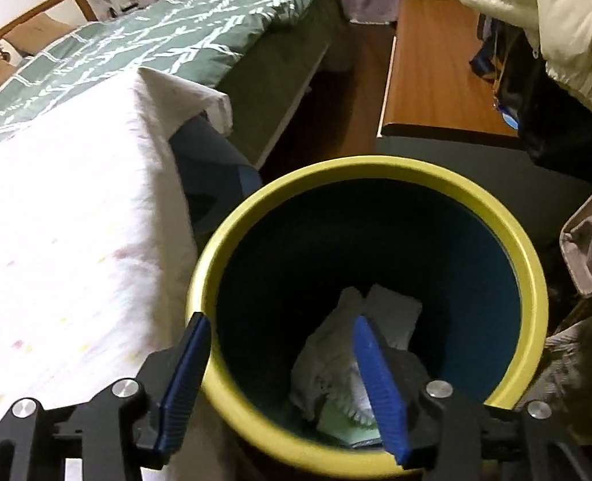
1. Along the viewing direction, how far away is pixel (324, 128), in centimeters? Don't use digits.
one hundred sixty-three centimetres
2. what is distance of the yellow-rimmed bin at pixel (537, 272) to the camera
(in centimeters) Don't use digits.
nineteen centimetres
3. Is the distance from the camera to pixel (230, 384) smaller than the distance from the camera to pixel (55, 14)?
yes
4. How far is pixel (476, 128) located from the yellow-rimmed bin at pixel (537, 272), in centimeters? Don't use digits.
thirty-eight centimetres
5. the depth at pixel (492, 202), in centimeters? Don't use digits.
twenty-three centimetres
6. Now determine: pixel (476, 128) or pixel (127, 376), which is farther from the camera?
pixel (476, 128)
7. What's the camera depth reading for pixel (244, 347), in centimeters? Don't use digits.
twenty-seven centimetres
